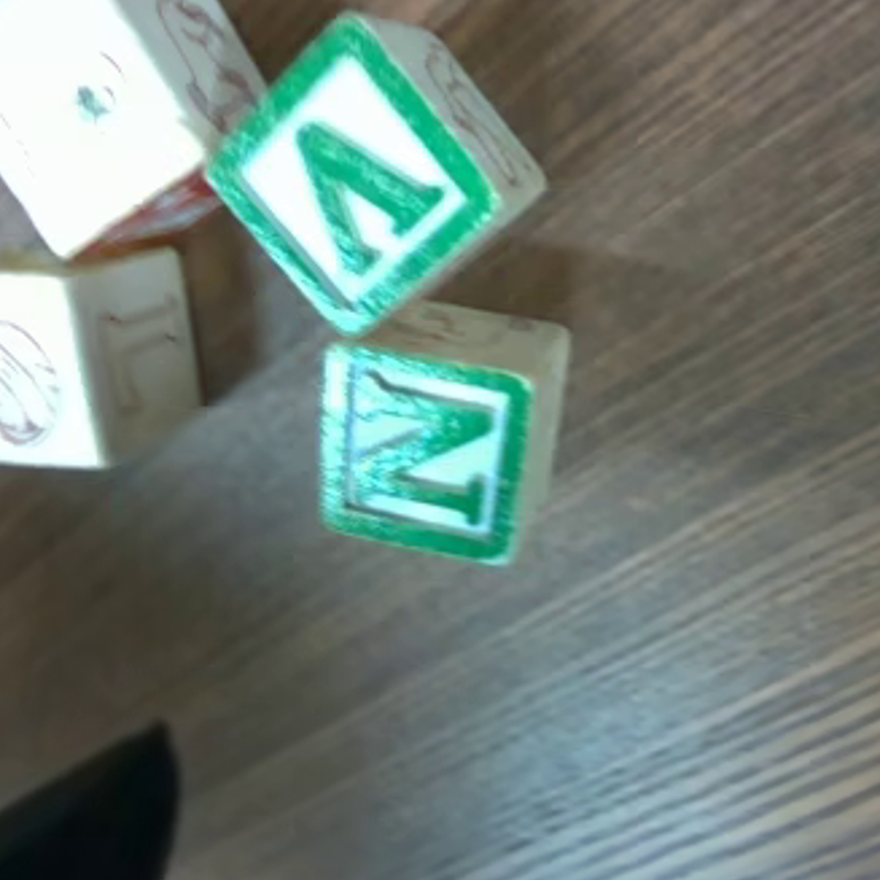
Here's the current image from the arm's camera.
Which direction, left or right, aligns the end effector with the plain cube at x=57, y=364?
left
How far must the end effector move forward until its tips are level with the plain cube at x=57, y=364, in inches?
2.0
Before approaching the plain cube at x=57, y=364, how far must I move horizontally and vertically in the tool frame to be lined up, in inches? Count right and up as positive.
(-2.8, 1.2)
